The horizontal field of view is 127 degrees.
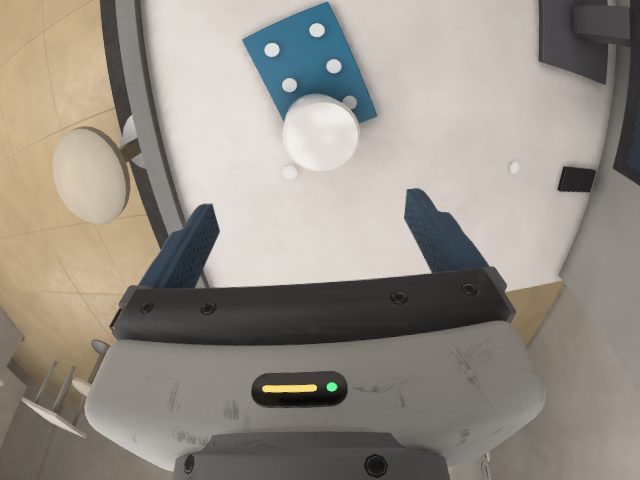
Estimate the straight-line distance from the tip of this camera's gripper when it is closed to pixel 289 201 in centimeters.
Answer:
35.8

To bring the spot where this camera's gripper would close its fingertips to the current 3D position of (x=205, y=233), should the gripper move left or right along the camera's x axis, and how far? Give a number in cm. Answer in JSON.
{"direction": "left", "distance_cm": 5.4}

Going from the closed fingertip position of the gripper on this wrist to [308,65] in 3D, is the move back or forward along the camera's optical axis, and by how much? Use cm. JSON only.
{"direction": "forward", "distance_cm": 21.0}

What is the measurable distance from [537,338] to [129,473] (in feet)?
20.571

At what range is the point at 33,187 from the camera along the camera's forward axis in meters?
1.201

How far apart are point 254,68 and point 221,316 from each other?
0.428m

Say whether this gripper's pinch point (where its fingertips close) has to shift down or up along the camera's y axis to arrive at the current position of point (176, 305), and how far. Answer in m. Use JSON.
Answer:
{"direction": "down", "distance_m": 0.036}

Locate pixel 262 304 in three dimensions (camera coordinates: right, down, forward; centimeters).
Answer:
(-1.5, 1.7, 7.3)

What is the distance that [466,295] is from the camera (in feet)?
0.228

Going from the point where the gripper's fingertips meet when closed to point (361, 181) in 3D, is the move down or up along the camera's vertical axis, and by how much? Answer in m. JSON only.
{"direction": "up", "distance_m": 0.085}

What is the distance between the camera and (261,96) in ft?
1.336

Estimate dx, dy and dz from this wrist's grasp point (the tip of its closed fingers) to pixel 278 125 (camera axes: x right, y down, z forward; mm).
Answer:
(-61, -167, 273)

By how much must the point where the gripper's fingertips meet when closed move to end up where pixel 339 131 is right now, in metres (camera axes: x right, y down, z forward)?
(0.030, -0.118, 0.178)

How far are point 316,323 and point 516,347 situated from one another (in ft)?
0.160

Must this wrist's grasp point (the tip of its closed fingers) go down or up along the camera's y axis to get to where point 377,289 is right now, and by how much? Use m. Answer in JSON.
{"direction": "down", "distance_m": 0.030}

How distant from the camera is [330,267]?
60.1 centimetres

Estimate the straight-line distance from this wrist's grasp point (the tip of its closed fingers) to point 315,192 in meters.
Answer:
0.348

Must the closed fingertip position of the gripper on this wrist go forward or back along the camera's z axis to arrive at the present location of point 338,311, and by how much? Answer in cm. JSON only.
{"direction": "back", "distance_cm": 9.4}

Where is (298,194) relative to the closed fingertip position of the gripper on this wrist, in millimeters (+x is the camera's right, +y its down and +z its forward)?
(-32, -64, 343)

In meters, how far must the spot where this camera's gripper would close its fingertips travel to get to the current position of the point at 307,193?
0.349
